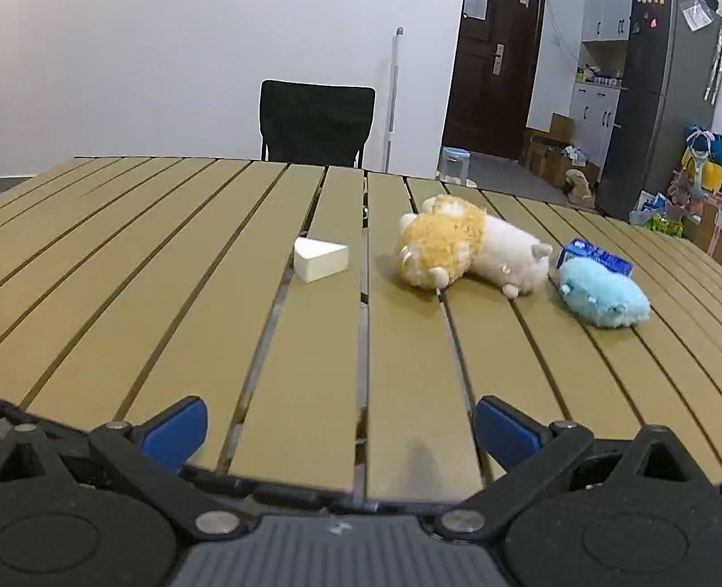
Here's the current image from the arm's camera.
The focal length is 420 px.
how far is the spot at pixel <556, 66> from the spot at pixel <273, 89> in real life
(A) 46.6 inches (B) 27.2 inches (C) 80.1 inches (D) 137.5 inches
D
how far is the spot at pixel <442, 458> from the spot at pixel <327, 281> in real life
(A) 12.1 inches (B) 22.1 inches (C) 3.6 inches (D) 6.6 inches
D
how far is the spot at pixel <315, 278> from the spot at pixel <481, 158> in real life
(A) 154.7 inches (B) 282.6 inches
A
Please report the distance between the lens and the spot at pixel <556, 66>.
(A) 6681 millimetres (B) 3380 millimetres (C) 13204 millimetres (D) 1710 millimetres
B
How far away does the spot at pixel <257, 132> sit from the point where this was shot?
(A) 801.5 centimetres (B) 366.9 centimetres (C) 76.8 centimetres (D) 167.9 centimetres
D
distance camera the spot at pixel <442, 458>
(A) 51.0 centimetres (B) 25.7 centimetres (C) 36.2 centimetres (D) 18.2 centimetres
D
